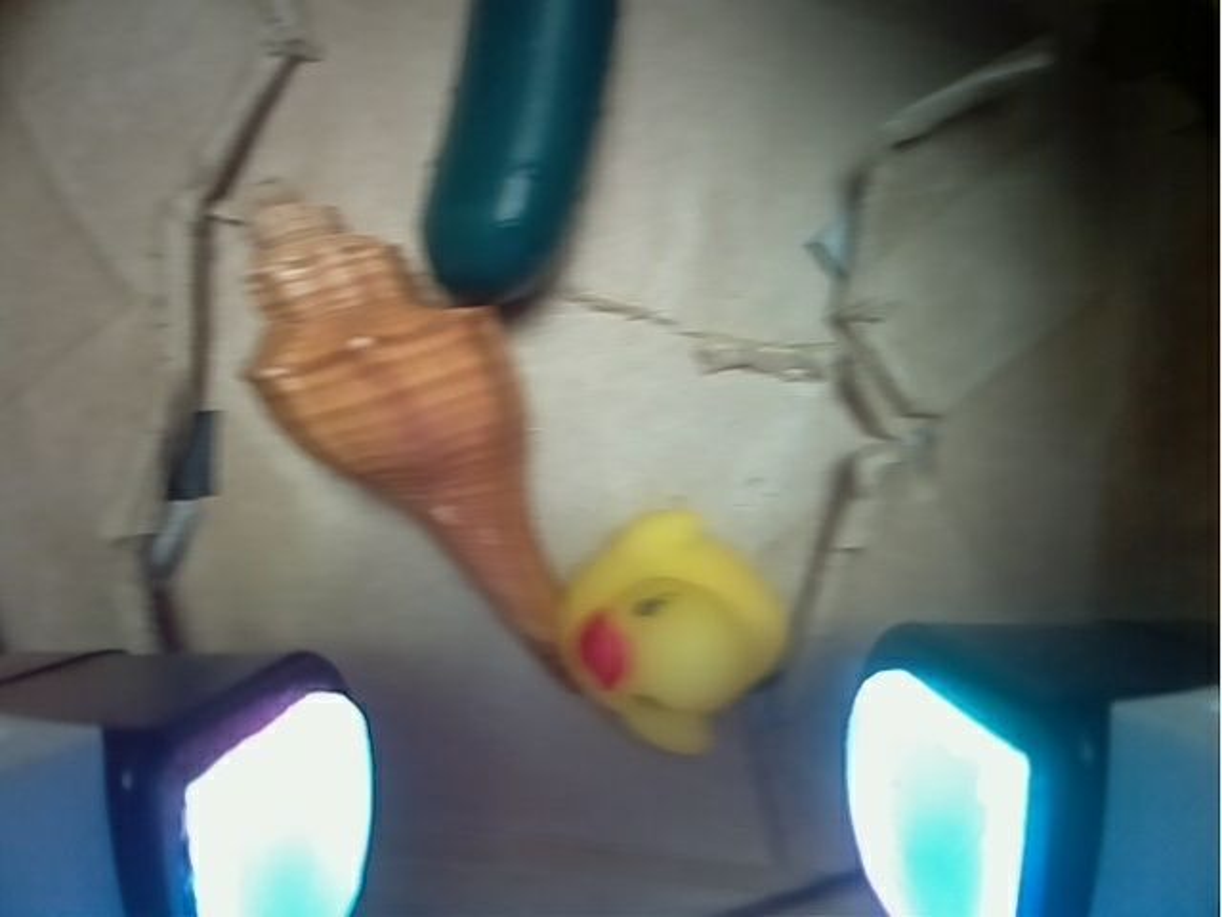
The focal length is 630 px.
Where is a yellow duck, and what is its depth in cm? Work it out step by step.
Location: (673, 627)
Edges: (602, 702), (733, 553)
Size in pixels = sqrt((733 - 602)^2 + (702 - 553)^2) = 198 px
Actual size ≈ 2.9 cm
Depth = focal length * actual size / size in pixels = 630 * 2.9 / 198 = 9.2 cm
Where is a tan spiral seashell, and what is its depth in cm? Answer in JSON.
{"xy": [390, 404], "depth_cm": 7.8}
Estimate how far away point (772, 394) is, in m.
0.106
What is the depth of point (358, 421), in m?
0.078
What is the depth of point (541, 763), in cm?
10.1
